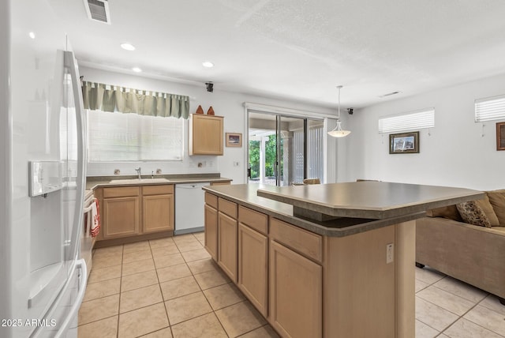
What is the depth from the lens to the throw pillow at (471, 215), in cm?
227.1
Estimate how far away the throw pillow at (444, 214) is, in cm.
248.8
